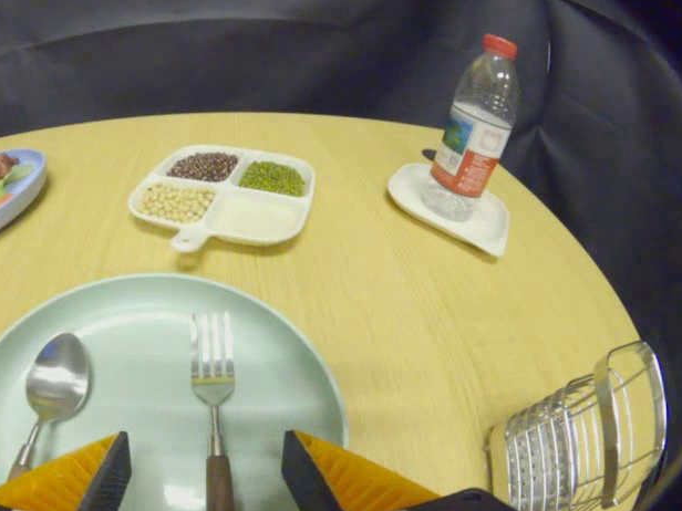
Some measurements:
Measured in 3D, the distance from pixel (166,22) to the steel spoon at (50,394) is 69.6 cm.
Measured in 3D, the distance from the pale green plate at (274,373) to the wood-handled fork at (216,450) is 6.1 cm.
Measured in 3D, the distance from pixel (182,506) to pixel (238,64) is 74.1 cm.
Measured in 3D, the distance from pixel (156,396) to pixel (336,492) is 12.2 cm.
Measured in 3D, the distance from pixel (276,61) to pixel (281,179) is 43.1 cm.
